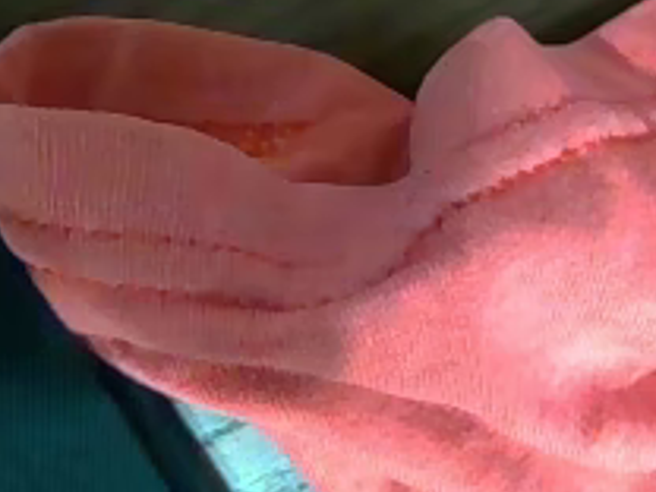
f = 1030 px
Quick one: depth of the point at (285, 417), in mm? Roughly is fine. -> 126 mm
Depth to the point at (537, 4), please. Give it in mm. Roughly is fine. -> 150 mm
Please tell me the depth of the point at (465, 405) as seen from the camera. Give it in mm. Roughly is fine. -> 126 mm
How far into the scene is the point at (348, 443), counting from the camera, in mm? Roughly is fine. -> 132 mm
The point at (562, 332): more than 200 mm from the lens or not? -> nope
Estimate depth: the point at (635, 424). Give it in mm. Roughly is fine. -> 140 mm
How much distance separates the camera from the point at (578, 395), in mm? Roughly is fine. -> 134 mm
